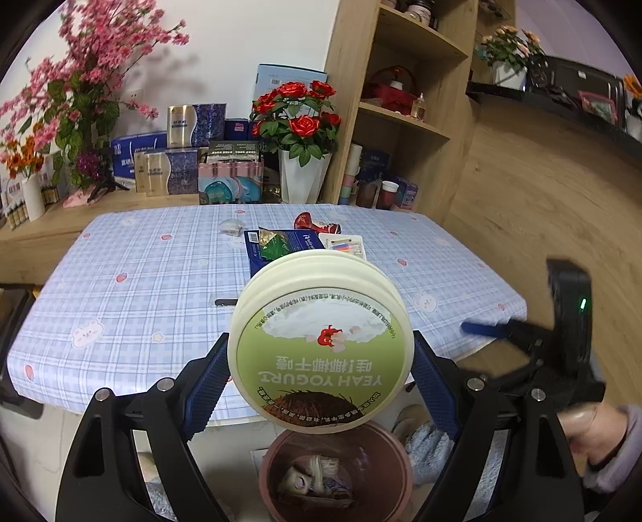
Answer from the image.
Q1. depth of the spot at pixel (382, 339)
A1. 3.6 in

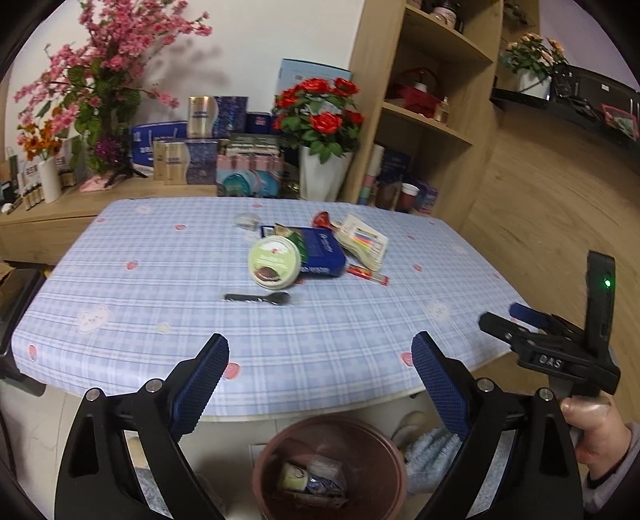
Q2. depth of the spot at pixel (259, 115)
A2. 30.4 in

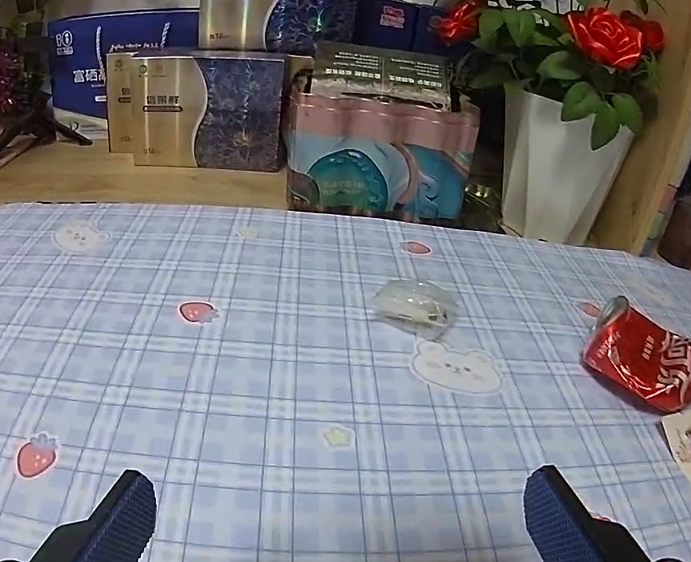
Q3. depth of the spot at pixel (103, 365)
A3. 11.3 in

